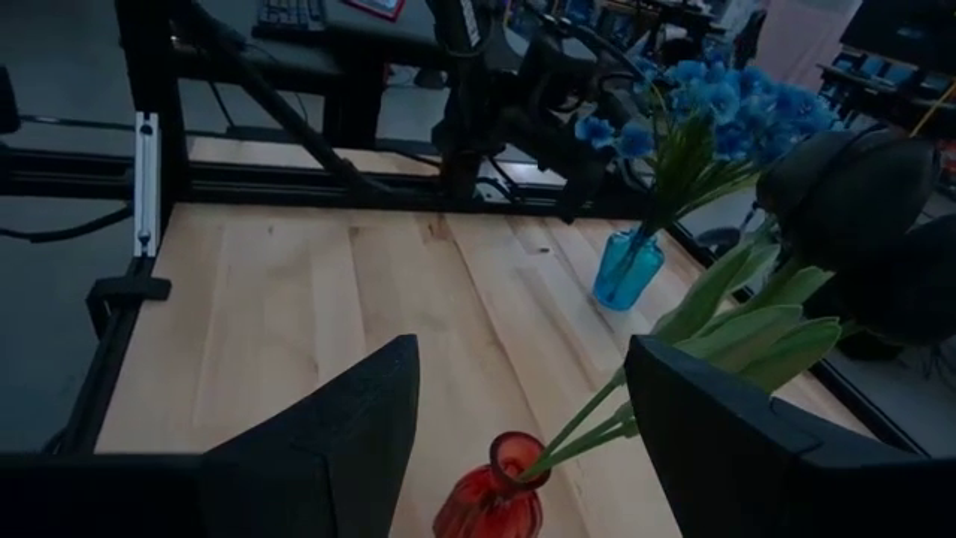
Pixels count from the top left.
1. Before I do anything, I need to know how wide the blue vase at (629, 269) is. Tell me briefly.
The blue vase at (629, 269) has a width of 6.2 cm.
2. which one is more distant the red vase at (493, 505) or the blue vase at (629, 269)
Answer in a sentence.
Measured from the camera, the farther of the red vase at (493, 505) and the blue vase at (629, 269) is the blue vase.
3. Which lies at the greater depth: the blue blossom at (592, 127) or the dark tulip at (844, 192)? Answer in a sentence.
Between the blue blossom at (592, 127) and the dark tulip at (844, 192), the more distant from the lens is the blue blossom.
